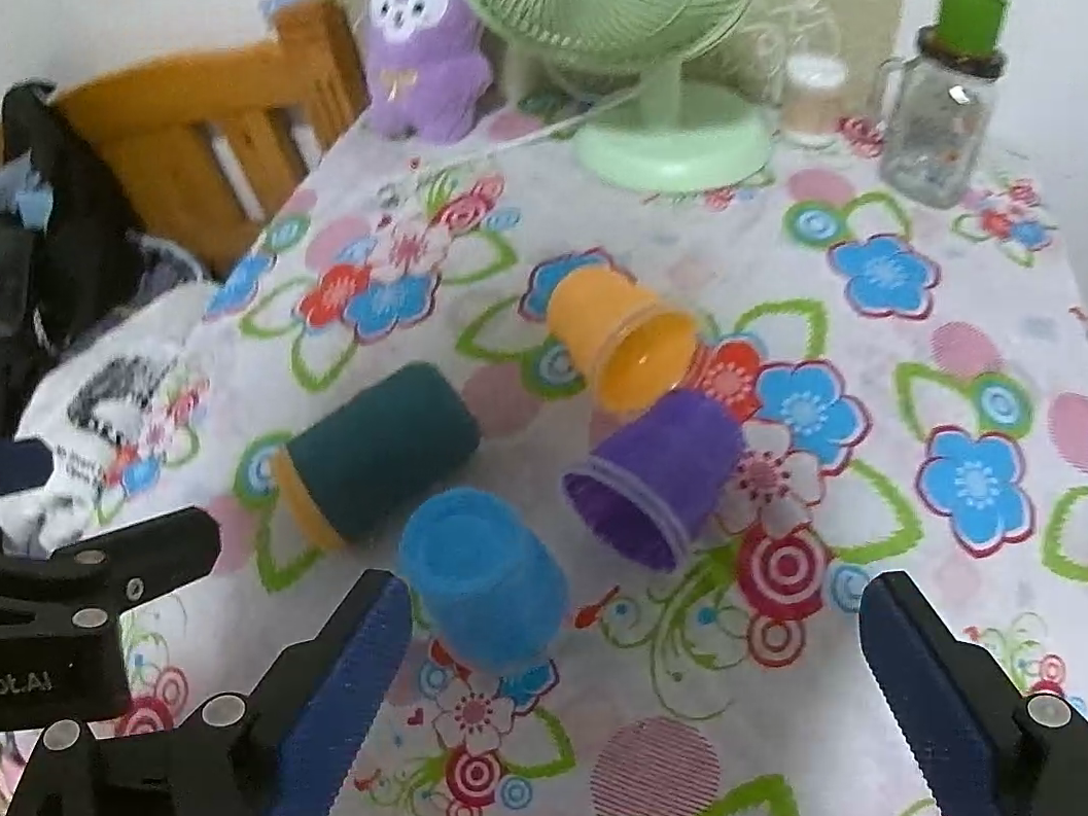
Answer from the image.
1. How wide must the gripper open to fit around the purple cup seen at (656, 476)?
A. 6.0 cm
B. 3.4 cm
A. 6.0 cm
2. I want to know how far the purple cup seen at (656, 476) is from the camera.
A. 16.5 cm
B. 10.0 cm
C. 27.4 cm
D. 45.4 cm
C. 27.4 cm
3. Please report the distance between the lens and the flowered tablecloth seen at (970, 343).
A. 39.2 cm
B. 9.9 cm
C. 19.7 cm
A. 39.2 cm
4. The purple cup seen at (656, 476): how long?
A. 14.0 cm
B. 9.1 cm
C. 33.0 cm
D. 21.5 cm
B. 9.1 cm
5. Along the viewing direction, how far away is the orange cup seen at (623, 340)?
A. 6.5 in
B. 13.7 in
B. 13.7 in
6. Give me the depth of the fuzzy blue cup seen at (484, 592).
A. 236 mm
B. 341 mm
A. 236 mm
